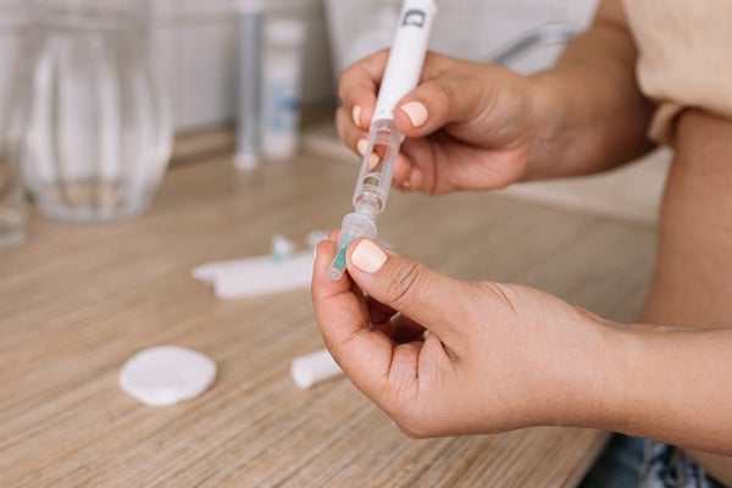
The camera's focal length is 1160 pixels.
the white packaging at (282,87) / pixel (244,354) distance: 0.481m
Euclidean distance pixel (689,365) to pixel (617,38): 0.385m
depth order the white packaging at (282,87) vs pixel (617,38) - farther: The white packaging at (282,87)
